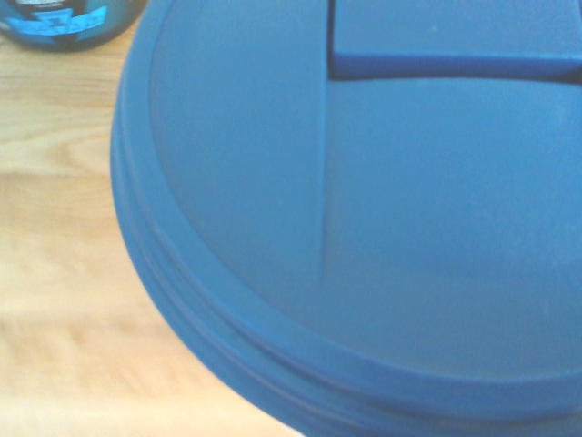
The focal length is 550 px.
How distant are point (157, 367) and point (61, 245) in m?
0.10

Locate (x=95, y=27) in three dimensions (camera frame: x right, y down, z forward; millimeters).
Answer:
(-139, -132, 394)

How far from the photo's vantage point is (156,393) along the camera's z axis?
0.32 metres

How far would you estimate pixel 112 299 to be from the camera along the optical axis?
33.8cm

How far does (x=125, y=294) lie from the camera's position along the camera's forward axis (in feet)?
1.11

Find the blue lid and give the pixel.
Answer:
[364, 209]

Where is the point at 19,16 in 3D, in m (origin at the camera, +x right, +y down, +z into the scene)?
(-0.184, -0.133, 0.376)

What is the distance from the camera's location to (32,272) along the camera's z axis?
0.34 meters

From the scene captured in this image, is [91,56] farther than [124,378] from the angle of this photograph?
Yes

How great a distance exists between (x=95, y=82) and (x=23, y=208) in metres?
0.10

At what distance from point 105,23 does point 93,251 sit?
16.7 cm

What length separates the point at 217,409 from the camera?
31.6 centimetres

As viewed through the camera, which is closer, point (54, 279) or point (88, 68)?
point (54, 279)

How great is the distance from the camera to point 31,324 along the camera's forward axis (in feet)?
1.08

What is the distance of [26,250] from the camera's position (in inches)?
13.65

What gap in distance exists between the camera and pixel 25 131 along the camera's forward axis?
1.250 feet

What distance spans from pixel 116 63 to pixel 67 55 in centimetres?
3.7

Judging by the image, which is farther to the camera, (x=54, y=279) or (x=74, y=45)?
(x=74, y=45)
